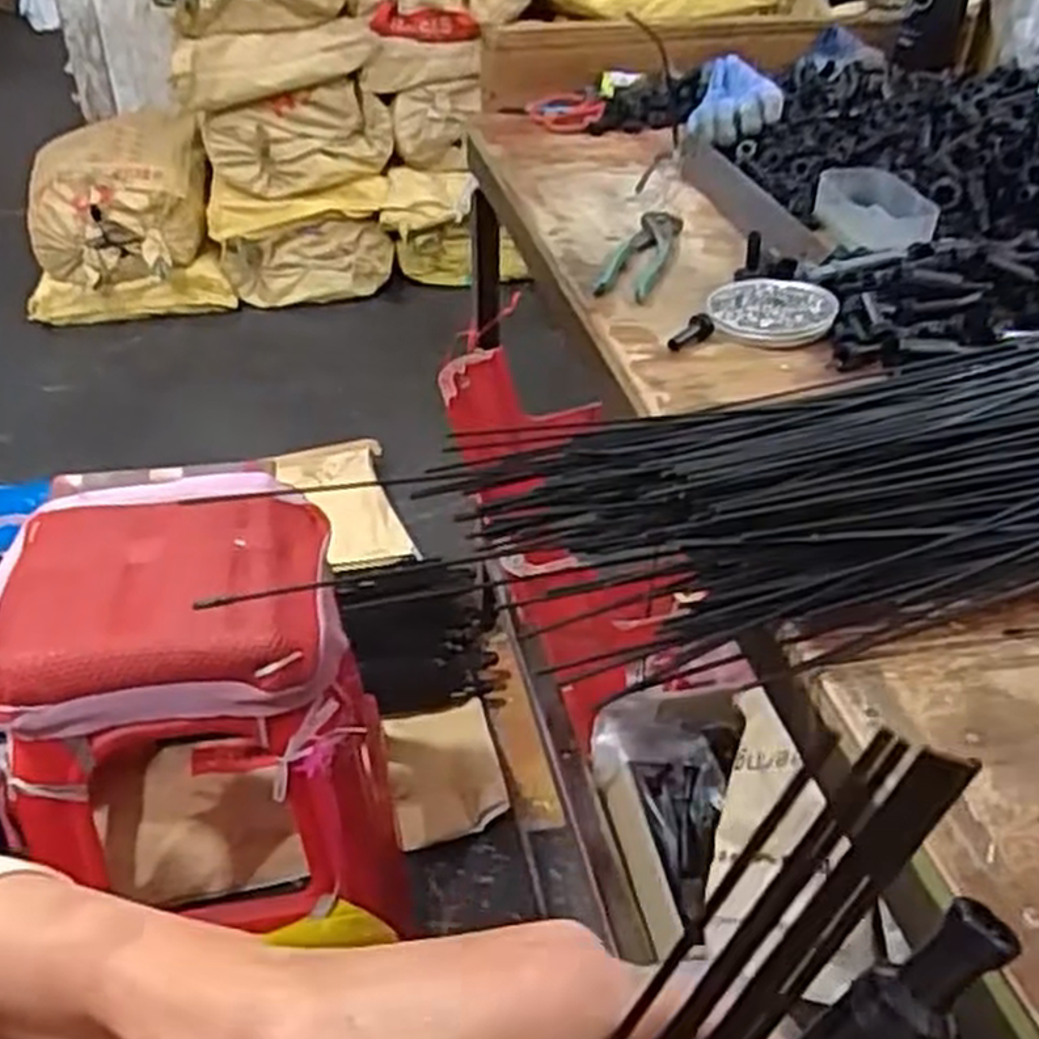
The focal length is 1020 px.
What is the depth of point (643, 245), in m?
0.820
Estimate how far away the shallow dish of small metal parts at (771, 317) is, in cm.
74.3
